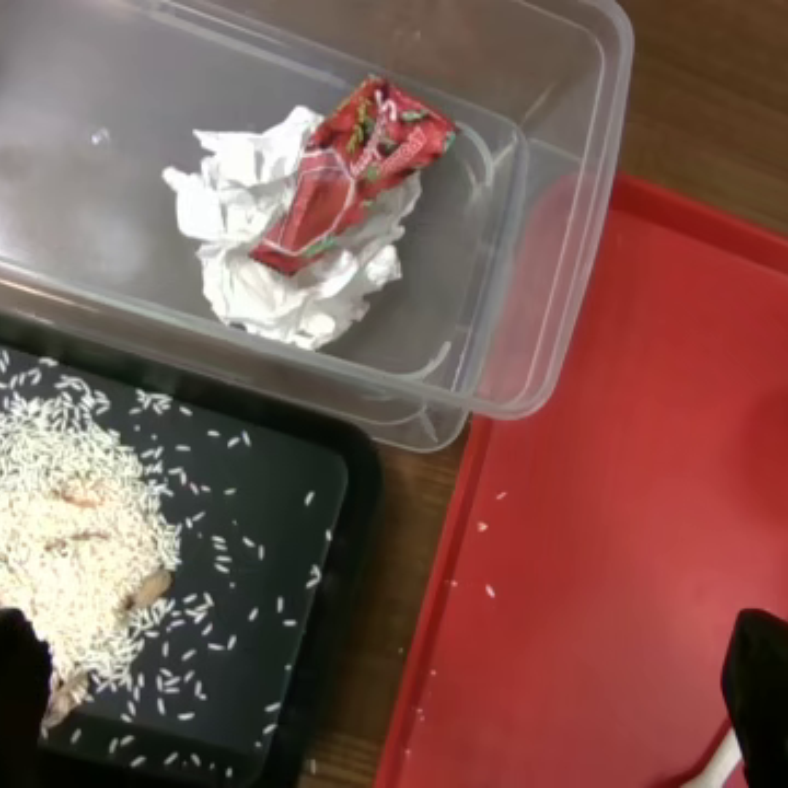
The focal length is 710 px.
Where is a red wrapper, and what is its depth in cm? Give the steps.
Pixel: (381, 138)
Edge pixels: (307, 145), (369, 207)
Apparent size = √((369 − 307)² + (207 − 145)²) = 88 px
Actual size ≈ 4.1 cm
Depth = focal length × actual size ÷ apparent size = 710 × 4.1 ÷ 88 = 33.1 cm
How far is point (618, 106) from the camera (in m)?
0.294
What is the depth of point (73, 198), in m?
0.343
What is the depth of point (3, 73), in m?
0.344
